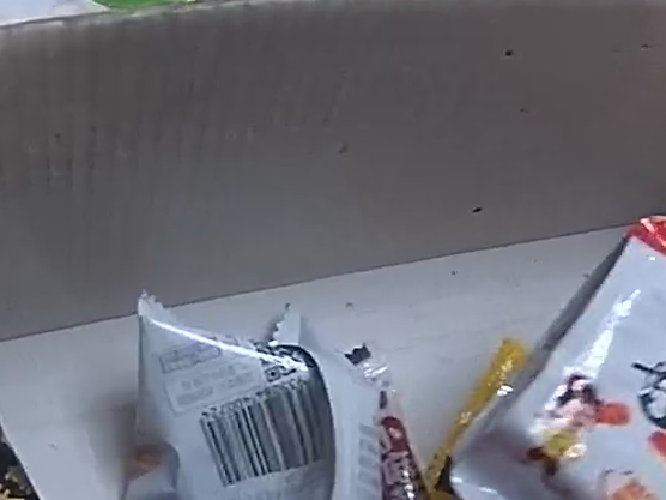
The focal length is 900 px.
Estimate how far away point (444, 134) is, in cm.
18.7
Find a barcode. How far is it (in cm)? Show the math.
Location: (276, 431)
Edge pixels: (210, 451), (326, 412)
Size in pixels = sqrt((326 - 210)^2 + (451 - 412)^2) = 122 px
Actual size: about 2.6 cm
Distance from the camera = focal length * actual size / size in pixels = 900 * 2.6 / 122 = 19.2 cm
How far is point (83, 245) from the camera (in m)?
0.190
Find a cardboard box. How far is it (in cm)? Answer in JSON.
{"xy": [415, 164], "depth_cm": 19.6}
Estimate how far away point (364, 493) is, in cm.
18.3
